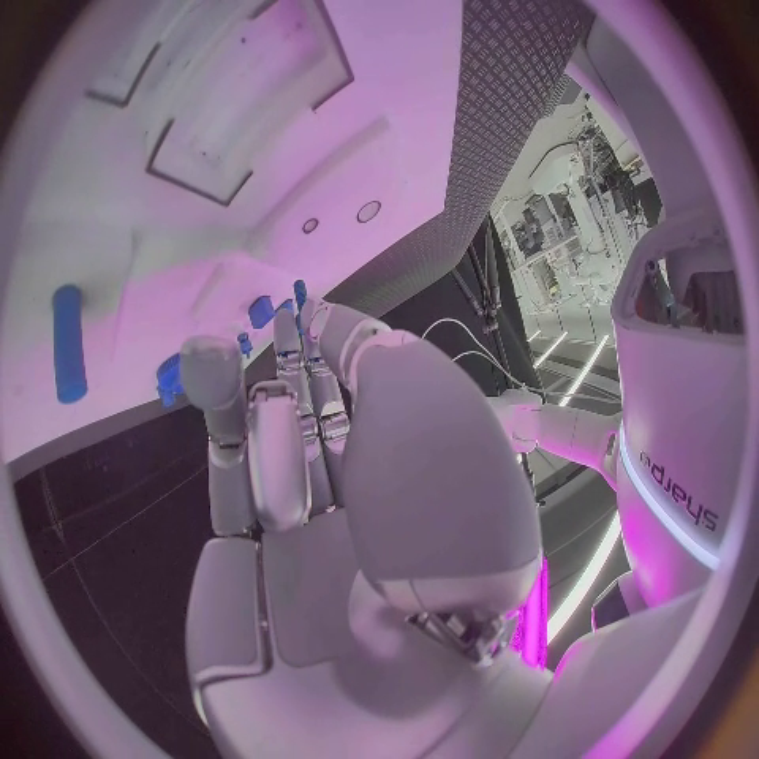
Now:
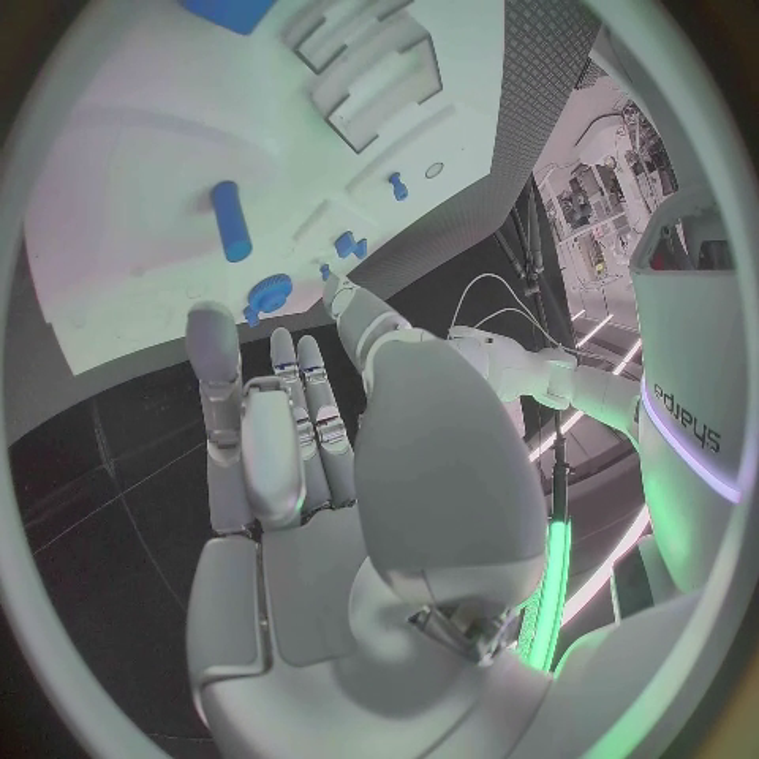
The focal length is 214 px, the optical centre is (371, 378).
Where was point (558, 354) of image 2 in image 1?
[522, 396]
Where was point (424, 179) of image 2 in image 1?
[356, 224]
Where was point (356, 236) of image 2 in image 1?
[275, 300]
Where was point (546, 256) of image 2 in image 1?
[503, 290]
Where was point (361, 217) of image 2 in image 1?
[278, 276]
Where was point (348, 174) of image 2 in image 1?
[240, 230]
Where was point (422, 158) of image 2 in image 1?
[348, 197]
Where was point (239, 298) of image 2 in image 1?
[149, 375]
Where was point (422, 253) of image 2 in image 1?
[371, 301]
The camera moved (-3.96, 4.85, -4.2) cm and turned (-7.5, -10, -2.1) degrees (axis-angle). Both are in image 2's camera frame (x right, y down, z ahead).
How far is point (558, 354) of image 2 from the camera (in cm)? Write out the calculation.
Match in image 1: (522, 396)
Lens distortion: too large to triangulate
Estimated depth ≈ 40.2 cm
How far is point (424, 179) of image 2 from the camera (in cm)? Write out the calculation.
Match in image 1: (356, 224)
Lens distortion: too large to triangulate
Estimated depth ≈ 19.4 cm
